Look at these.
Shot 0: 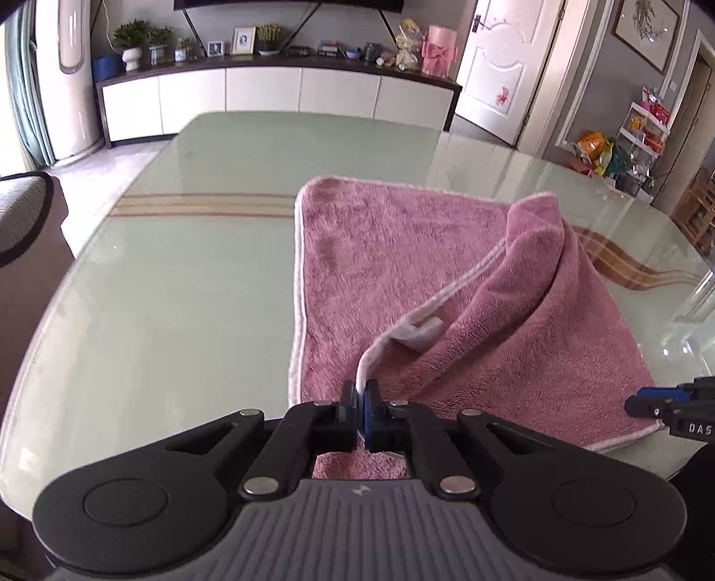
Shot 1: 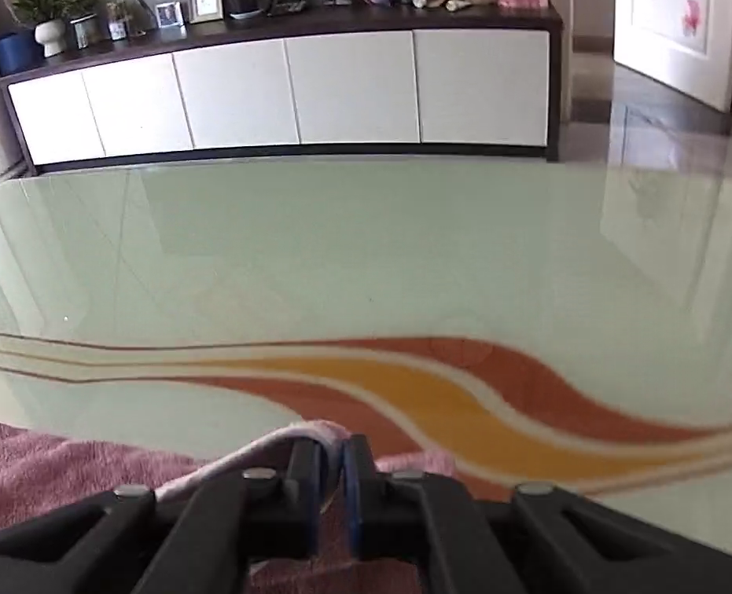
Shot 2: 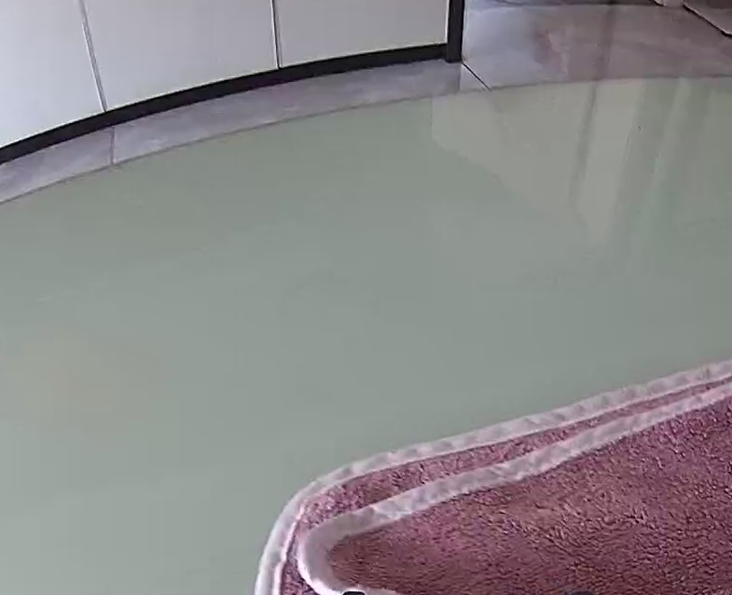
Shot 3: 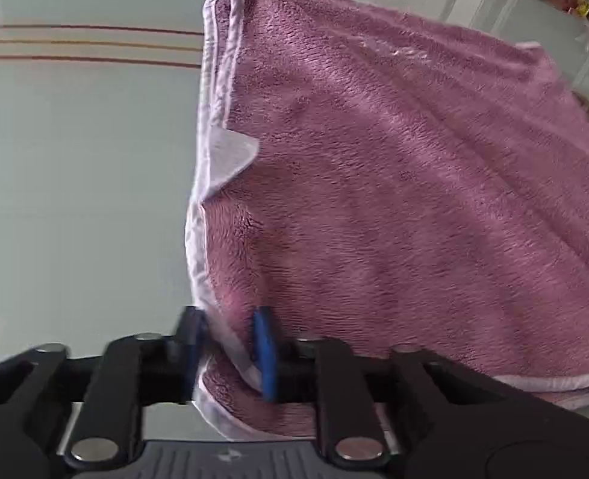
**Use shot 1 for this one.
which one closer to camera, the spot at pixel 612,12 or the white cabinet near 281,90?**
The white cabinet near 281,90 is nearer.

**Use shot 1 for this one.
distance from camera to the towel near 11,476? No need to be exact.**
Depth: 12 inches.

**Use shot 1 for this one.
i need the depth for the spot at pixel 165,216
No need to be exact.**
About 23 inches.

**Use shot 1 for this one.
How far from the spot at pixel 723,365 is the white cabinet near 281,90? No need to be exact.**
Best guess: 63 inches.

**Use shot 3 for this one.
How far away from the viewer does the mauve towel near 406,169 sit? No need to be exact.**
Looks like 9 inches.

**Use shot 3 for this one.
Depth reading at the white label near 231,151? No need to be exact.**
Looks like 8 inches.

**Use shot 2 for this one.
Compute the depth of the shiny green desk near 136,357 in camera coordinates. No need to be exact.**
It's about 11 inches away.

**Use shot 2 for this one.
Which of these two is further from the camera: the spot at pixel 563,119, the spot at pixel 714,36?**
I'd go with the spot at pixel 714,36.

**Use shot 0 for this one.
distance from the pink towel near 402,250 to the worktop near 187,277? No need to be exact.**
8 inches or so.

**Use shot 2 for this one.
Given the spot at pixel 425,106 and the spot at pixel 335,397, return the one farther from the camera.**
I'd go with the spot at pixel 425,106.

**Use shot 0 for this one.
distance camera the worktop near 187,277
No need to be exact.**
Looks like 10 inches.

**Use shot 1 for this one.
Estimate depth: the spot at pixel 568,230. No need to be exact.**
Around 19 inches.

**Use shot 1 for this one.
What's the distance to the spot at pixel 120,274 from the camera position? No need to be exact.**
20 inches, roughly.

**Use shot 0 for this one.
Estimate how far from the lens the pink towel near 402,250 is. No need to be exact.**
About 13 inches from the camera.

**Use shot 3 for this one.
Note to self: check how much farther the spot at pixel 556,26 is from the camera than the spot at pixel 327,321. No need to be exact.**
15 inches, approximately.

